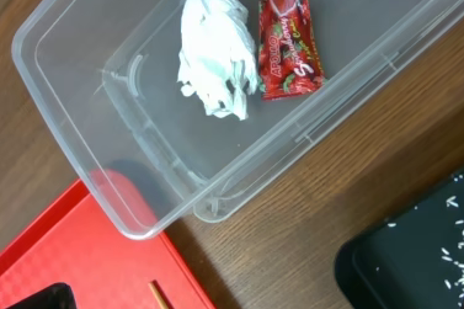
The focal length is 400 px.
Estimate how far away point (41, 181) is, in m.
0.41
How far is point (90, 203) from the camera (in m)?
0.39
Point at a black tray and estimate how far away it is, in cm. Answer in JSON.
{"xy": [392, 268], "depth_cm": 30.5}
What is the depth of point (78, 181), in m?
0.38
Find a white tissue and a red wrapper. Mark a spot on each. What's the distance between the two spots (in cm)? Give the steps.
White tissue: at (217, 47), depth ~ 31.9 cm
Red wrapper: at (291, 68), depth ~ 31.1 cm
Offset in the image plane ~ 6.1 cm
Depth offset = 31.9 - 31.1 = 0.8 cm
Total distance = sqrt(offset in the image plane**2 + depth offset**2) = sqrt(6.1**2 + 0.8**2) = 6.2 cm
